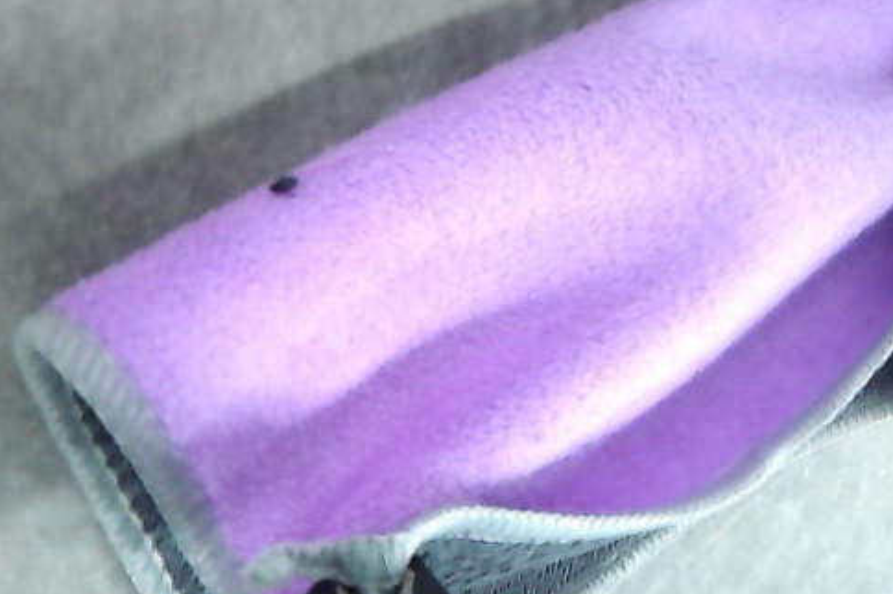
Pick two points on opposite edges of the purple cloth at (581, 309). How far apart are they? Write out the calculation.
Real size ~ 9.7 cm
Edges: (472, 79), (673, 504)
Size in the image = sqrt((673 - 472)**2 + (504 - 79)**2) = 470 px
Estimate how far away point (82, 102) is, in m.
0.12
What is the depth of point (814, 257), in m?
0.18
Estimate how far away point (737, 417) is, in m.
0.19
